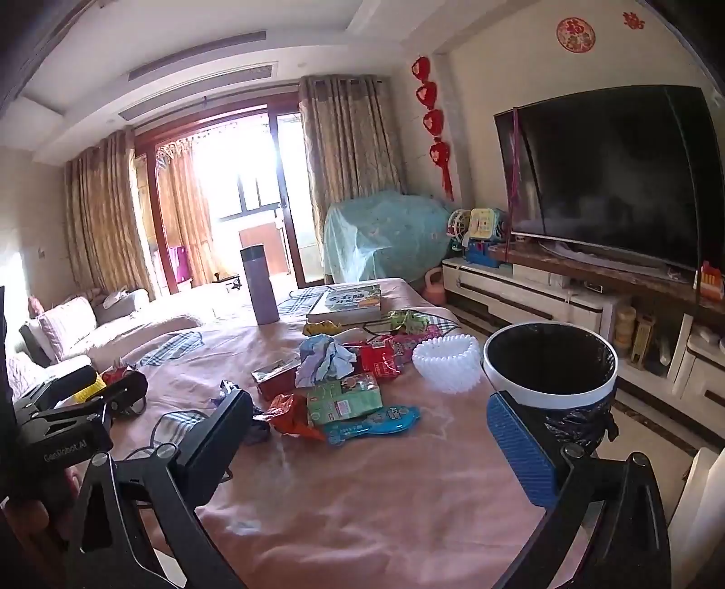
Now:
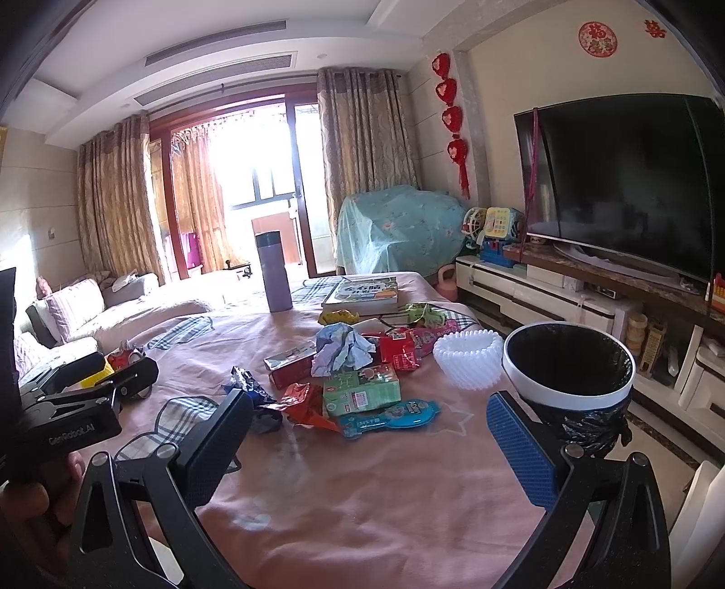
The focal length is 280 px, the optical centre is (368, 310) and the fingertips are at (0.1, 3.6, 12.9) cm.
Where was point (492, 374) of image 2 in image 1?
[472, 378]
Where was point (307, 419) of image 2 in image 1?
[293, 428]
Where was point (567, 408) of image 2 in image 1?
[549, 408]
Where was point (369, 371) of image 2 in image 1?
[351, 380]
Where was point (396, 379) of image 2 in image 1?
[377, 387]
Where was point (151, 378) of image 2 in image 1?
[141, 392]
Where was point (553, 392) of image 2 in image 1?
[533, 392]
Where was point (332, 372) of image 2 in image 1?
[316, 382]
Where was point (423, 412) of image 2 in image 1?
[404, 417]
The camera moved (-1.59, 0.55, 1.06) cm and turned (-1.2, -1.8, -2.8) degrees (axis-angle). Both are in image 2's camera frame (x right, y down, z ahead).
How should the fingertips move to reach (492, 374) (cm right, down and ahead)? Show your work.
In image 1: (472, 378)
Lens distortion: too large to triangulate
Estimated depth ≈ 28.8 cm
Right of the camera ≈ 14.0 cm
Down from the camera ≈ 7.2 cm
From the fingertips = (right, down, depth) - fingertips = (14.0, 7.2, 28.8) - (0.1, 3.6, 12.9) = (13.9, 3.6, 15.9) cm
Would closing now pinch that exact spot? no
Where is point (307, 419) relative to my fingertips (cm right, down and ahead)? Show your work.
In image 1: (293, 428)
Lens distortion: too large to triangulate
Estimated depth ≈ 25.5 cm
Right of the camera ≈ -5.9 cm
Down from the camera ≈ 10.6 cm
From the fingertips = (right, down, depth) - fingertips = (-5.9, 10.6, 25.5) - (0.1, 3.6, 12.9) = (-6.0, 7.0, 12.6) cm
Would closing now pinch that exact spot? no
